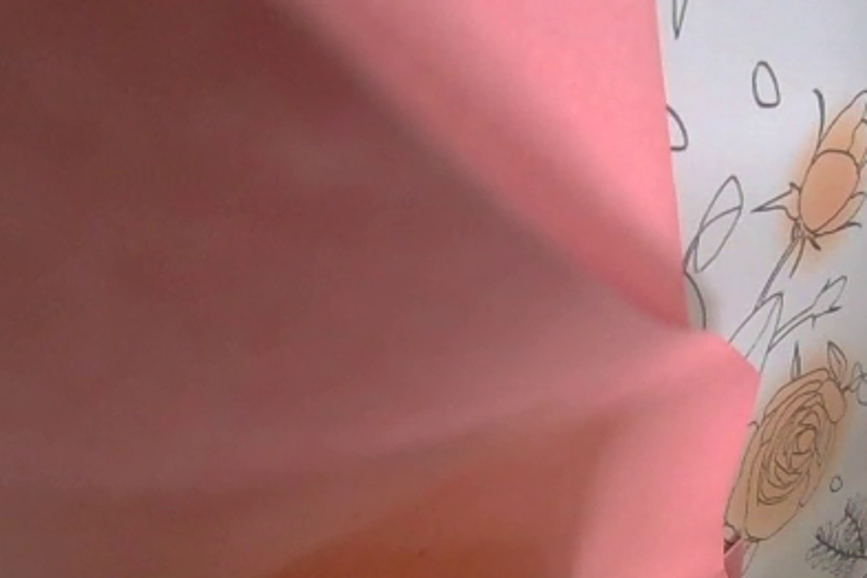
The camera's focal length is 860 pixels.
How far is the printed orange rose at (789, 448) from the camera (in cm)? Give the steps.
Physical size ≈ 2.6 cm
Opposite edges: (754, 538), (822, 368)
Size in pixels = √((822 − 754)² + (538 − 368)²) = 183 px
Depth = focal length × physical size / size in pixels = 860 × 2.6 / 183 = 12.2 cm
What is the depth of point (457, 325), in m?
0.07
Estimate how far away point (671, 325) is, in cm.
8.6
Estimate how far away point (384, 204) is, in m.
0.06
